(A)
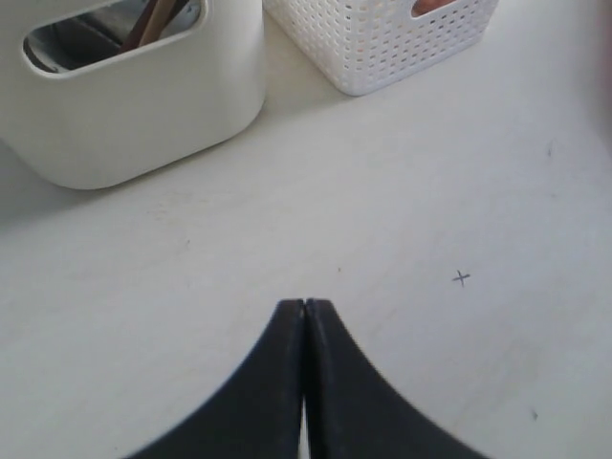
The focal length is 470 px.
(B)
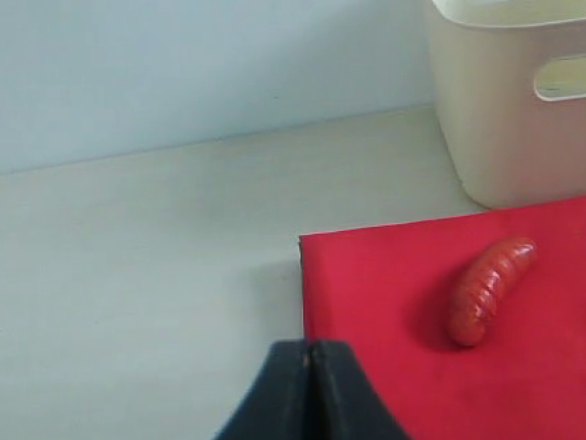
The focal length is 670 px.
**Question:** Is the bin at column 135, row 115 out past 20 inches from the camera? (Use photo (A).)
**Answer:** Nope.

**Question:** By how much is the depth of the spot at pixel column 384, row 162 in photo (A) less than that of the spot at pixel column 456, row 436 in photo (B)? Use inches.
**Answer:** 2.1

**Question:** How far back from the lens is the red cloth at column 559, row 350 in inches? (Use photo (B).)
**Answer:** 15.1

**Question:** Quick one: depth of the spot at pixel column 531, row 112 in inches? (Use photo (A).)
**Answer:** 12.1

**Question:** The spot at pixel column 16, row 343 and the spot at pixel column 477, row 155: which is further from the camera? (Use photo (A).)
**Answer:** spot at pixel column 477, row 155

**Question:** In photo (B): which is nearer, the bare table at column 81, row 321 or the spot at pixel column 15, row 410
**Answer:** spot at pixel column 15, row 410

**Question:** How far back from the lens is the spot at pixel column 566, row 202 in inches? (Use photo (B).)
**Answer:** 19.2

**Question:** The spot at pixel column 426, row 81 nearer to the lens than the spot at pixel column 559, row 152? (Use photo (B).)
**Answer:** Nope.

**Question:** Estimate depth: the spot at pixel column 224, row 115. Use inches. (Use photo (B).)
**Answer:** 28.8

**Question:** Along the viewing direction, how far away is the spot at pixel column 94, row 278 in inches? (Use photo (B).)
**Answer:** 21.4

